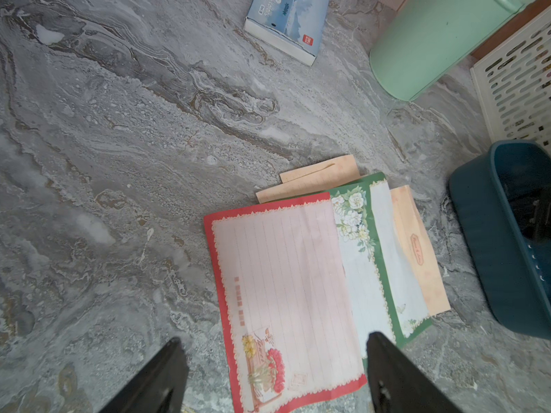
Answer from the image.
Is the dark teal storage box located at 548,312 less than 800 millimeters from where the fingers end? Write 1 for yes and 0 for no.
1
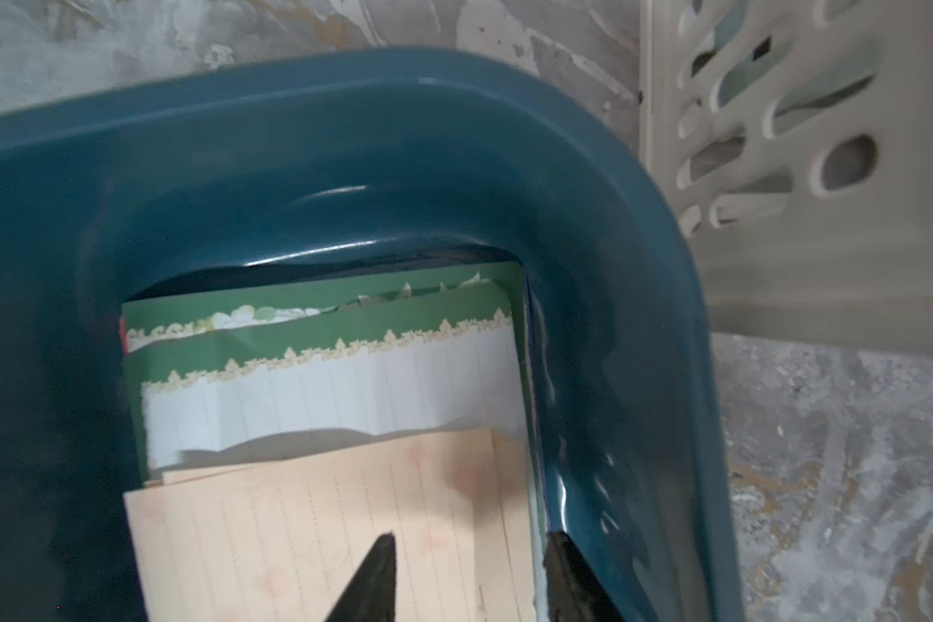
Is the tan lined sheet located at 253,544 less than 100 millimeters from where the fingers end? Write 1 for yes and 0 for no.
1
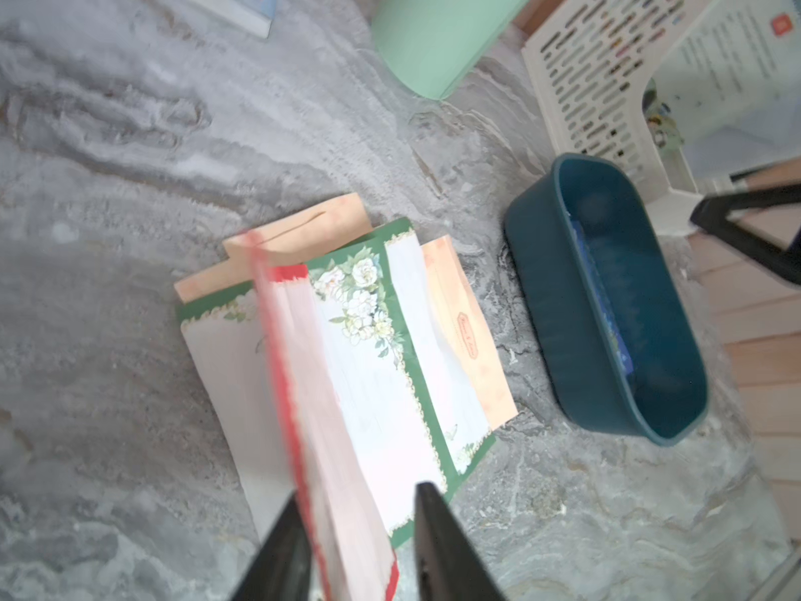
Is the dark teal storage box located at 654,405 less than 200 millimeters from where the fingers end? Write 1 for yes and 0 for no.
0
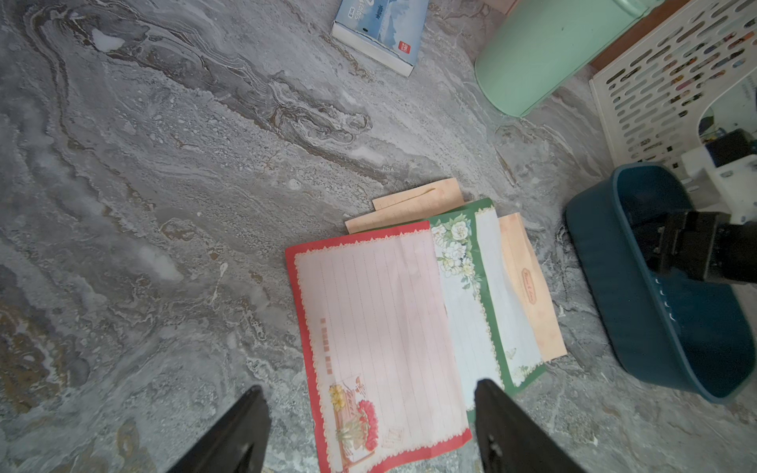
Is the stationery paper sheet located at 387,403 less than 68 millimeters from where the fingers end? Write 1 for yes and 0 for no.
0
